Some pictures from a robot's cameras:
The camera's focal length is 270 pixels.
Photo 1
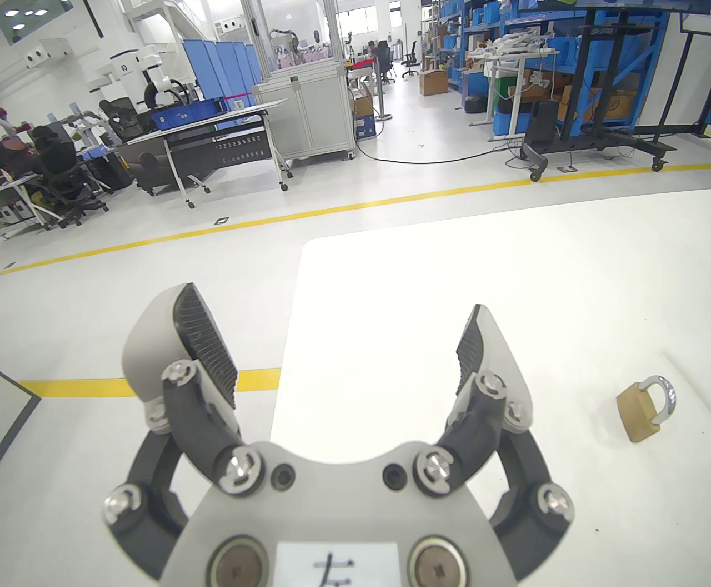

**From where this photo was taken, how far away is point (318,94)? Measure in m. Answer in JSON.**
{"answer_m": 2.57}

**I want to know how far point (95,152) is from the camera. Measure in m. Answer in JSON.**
{"answer_m": 3.66}

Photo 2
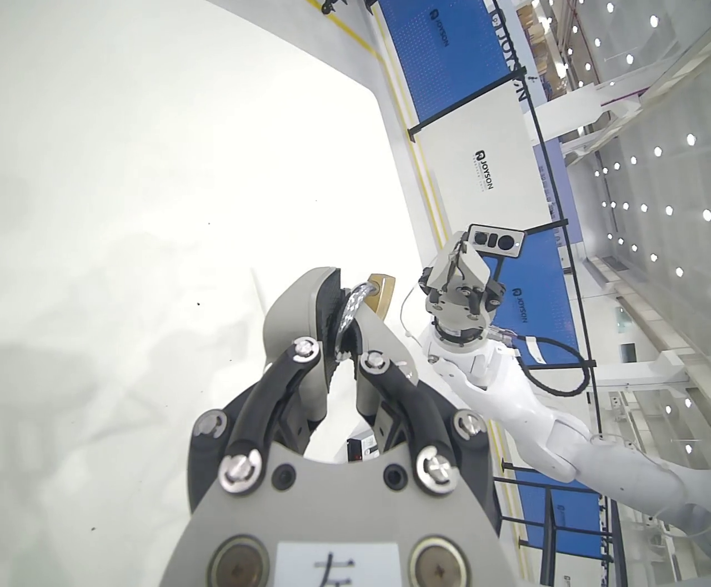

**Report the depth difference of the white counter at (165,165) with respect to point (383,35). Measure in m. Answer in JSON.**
{"answer_m": -2.38}

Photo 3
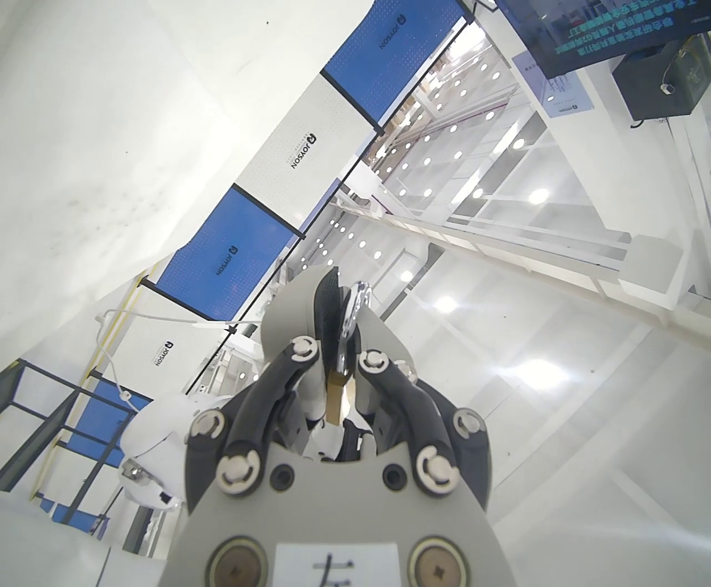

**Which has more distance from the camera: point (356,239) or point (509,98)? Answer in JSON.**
{"answer": "point (356,239)"}

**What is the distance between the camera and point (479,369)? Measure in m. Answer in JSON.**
{"answer_m": 6.60}

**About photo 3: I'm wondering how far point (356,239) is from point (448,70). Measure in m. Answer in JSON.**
{"answer_m": 8.06}

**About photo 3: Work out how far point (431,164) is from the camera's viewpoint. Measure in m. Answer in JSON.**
{"answer_m": 10.60}

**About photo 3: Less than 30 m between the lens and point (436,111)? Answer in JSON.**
{"answer": true}

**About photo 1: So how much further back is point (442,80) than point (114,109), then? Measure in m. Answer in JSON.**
{"answer_m": 2.01}

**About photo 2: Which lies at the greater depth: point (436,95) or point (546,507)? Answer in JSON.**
{"answer": "point (436,95)"}

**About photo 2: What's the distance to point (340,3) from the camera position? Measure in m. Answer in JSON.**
{"answer_m": 2.15}

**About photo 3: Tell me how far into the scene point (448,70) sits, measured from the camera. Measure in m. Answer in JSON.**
{"answer_m": 10.76}

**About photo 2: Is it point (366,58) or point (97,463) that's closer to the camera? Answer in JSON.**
{"answer": "point (97,463)"}

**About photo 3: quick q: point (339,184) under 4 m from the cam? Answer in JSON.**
{"answer": true}

